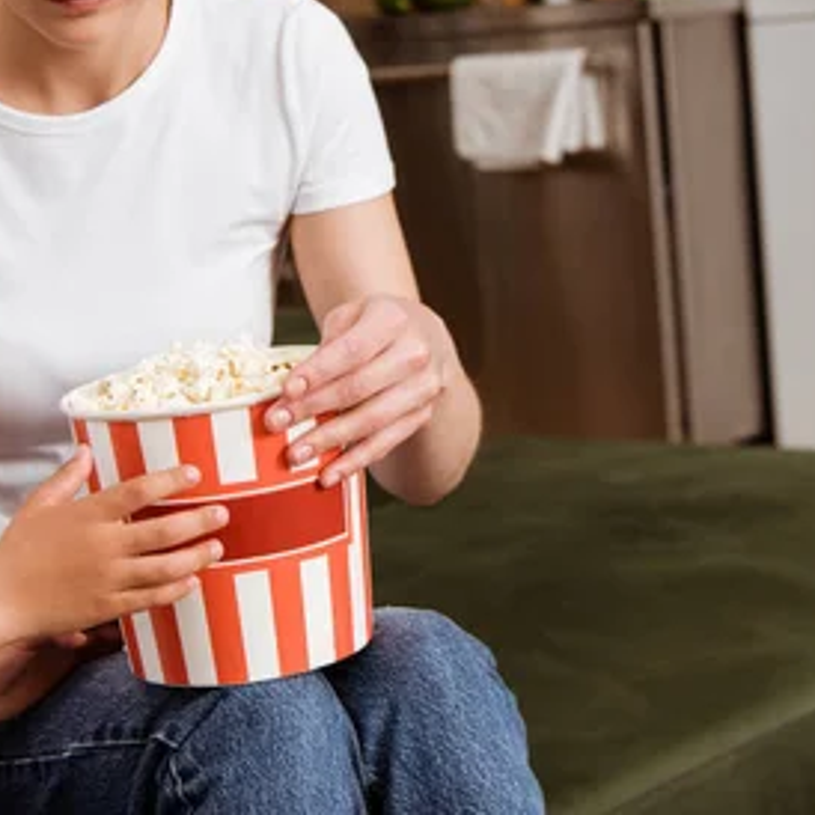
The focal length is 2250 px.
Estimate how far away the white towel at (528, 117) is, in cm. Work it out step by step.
Endpoints: (450, 109), (606, 109)
True size ≈ 28.6 cm
Size in the image = 606 - 450 = 156 px
Distance = focal length · true size / size in the image = 2250 · 28.6 / 156 = 412.5 cm
